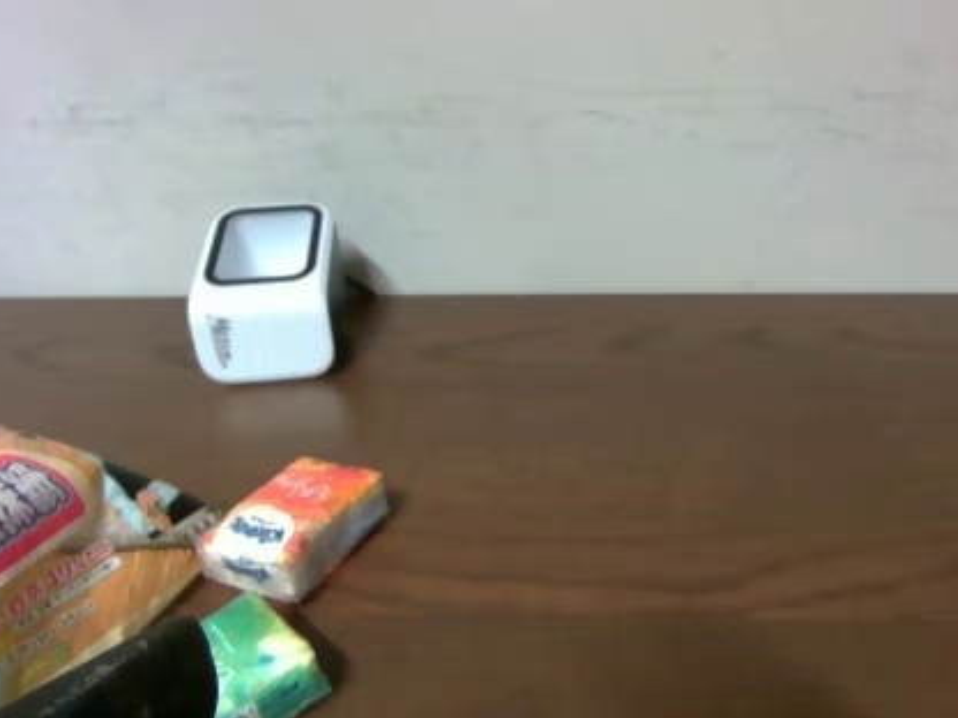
how long the small orange packet located at (293,528) is? Say it as you would aloud.
Seventy-three millimetres
Tell me if the small orange packet located at (293,528) would slide into a 21 millimetres opening without touching the sides. Yes or no?
No
Which is the more distant of the small orange packet located at (293,528) and the green packet located at (256,670)?
The small orange packet
how far away is the white barcode scanner located at (270,293) from the green packet located at (256,670)
Say it as you would aloud.
Two hundred seventy-four millimetres
